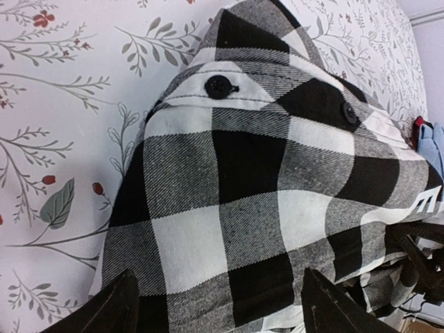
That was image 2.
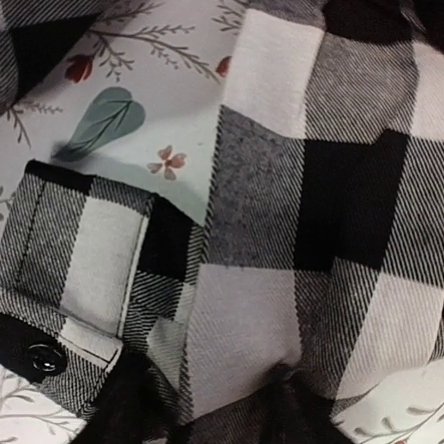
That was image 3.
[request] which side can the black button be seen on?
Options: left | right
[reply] left
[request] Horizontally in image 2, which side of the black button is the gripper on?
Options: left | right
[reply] left
